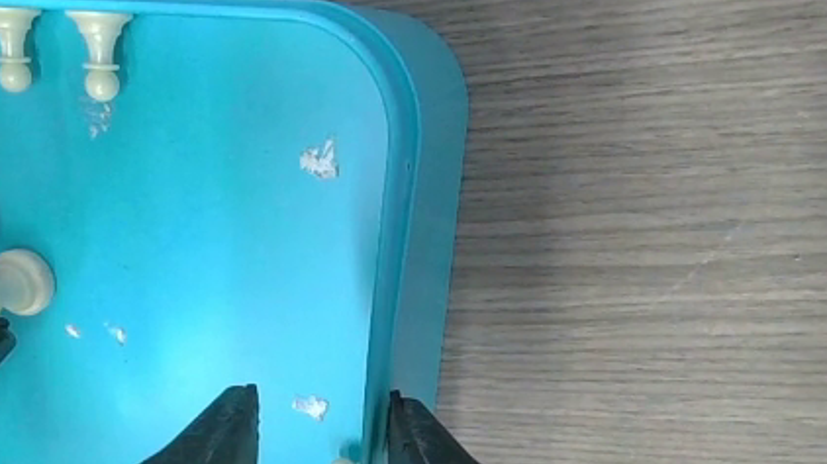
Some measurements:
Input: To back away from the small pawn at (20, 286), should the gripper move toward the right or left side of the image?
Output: Right.
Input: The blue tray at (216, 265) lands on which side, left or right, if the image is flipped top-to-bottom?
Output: Left.
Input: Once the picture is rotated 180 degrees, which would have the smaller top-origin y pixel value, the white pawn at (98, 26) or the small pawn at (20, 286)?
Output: The small pawn.
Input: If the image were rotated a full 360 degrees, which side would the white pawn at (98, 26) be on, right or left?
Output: Left.
